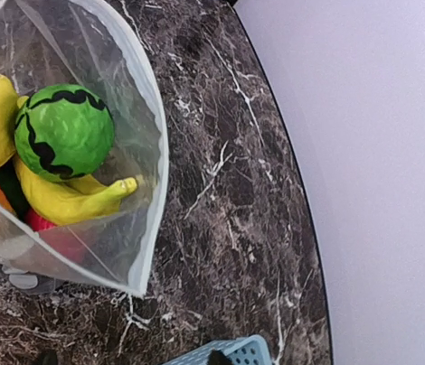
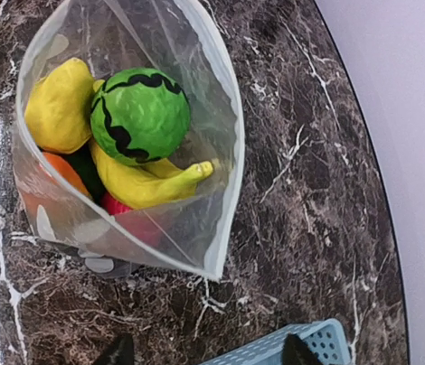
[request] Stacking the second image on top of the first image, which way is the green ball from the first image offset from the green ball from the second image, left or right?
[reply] left
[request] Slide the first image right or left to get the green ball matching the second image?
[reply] right
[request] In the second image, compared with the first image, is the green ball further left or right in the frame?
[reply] right
